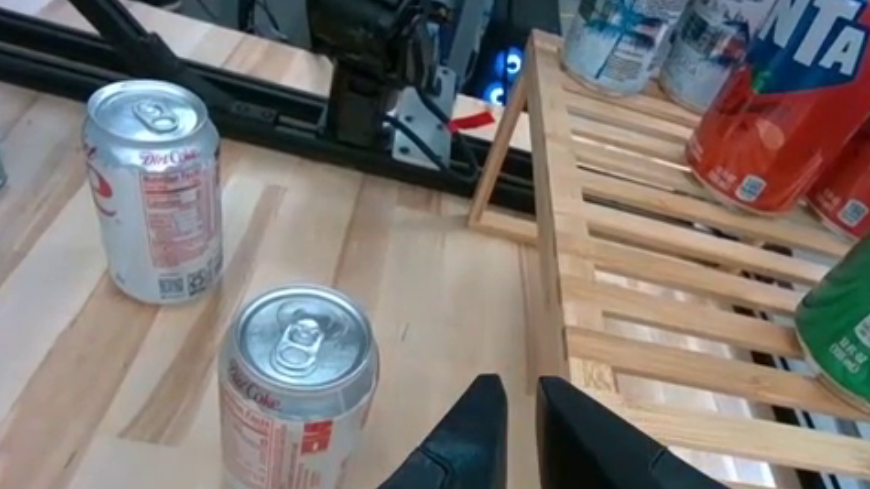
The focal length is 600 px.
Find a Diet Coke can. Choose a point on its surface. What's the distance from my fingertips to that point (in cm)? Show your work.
Where the fingertips would meet: at (533, 405), depth ≈ 10.9 cm
Diet Coke can: at (299, 405), depth ≈ 22.4 cm
Forward = object depth − fingertip depth = 22.4 − 10.9 = 11.5 cm
Right of the fingertips ≈ -7.7 cm
Down from the fingertips ≈ 2.0 cm
Total distance = √(forward² + right² + down²) = √(11.5² + (-7.7)² + 2.0²) = 14.0 cm
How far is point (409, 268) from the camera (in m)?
0.453
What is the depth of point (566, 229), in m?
0.256
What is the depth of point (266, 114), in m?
0.495
